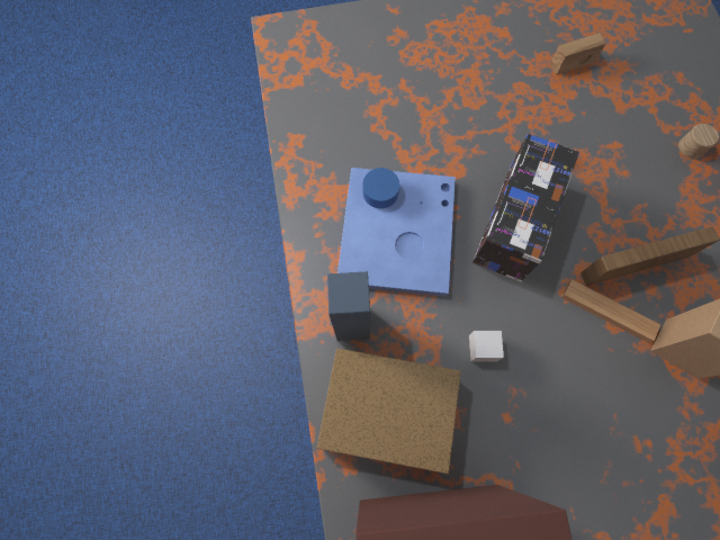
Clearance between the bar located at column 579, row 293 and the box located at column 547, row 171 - 53mm
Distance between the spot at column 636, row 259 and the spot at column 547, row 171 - 145mm
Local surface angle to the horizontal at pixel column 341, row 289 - 0 deg
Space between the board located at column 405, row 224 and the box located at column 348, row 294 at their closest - 24mm
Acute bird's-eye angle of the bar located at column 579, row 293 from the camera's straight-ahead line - 57 deg
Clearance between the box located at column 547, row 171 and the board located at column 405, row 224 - 30mm
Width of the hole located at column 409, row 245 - 38mm
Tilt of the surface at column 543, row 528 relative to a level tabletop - 0 deg
